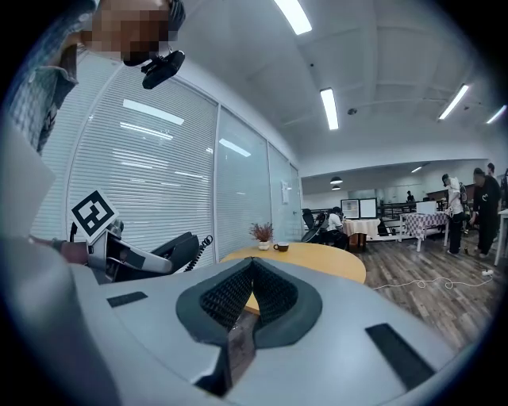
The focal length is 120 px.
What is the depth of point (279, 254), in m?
0.932
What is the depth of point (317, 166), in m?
3.372
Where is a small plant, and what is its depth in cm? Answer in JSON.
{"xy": [262, 233], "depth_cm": 106.2}
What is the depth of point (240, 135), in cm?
144.7
